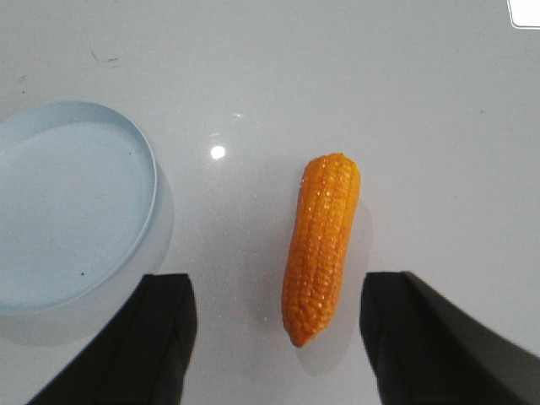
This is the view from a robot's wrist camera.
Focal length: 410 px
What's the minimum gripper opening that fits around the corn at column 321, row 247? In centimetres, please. 3.9
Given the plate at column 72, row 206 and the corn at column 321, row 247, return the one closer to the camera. corn
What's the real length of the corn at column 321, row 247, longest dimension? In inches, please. 5.4
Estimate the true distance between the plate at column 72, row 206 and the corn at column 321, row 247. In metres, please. 0.217
